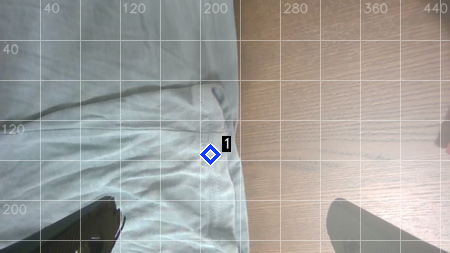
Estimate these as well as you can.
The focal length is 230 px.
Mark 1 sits 8.6 cm from the gripper's fingertips.
